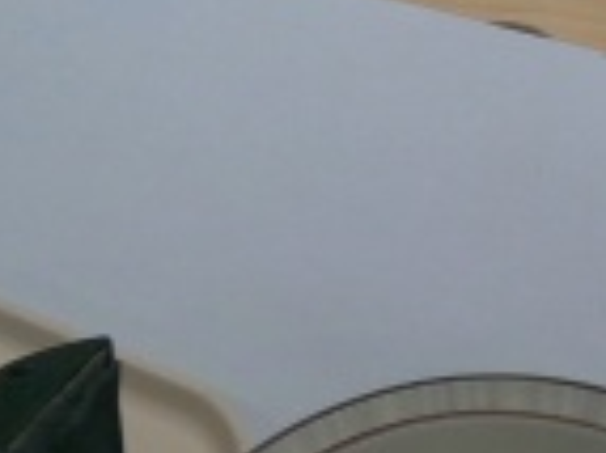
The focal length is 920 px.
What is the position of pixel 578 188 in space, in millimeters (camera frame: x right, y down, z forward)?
(100, -14, 329)

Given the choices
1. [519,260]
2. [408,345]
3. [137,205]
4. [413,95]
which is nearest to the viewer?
[408,345]

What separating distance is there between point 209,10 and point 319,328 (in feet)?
0.662

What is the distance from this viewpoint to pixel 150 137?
1.208ft

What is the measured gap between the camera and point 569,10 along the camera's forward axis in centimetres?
46.2

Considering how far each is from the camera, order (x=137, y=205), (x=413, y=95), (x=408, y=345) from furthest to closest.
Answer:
(x=413, y=95) > (x=137, y=205) > (x=408, y=345)

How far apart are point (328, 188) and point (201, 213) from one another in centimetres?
4.6

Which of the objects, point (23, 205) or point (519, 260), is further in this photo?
point (23, 205)

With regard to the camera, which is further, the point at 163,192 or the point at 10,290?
the point at 163,192

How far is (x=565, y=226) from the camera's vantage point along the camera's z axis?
316 millimetres

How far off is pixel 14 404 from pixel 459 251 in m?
0.240

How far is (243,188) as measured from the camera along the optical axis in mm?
342

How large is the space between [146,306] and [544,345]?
12.7 cm

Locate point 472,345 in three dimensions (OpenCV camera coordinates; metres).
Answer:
(0.053, 0.037, 0.279)

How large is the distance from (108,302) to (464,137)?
14.7 centimetres

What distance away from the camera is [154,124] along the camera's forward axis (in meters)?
0.374

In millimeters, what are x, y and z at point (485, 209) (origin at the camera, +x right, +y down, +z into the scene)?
(65, -6, 325)

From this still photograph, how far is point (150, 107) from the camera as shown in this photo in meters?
0.382

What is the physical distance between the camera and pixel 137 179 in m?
0.350

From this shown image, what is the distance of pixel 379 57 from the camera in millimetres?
401

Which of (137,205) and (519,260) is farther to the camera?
(137,205)

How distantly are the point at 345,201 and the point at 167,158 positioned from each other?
0.072 meters

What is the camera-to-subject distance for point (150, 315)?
0.980 feet
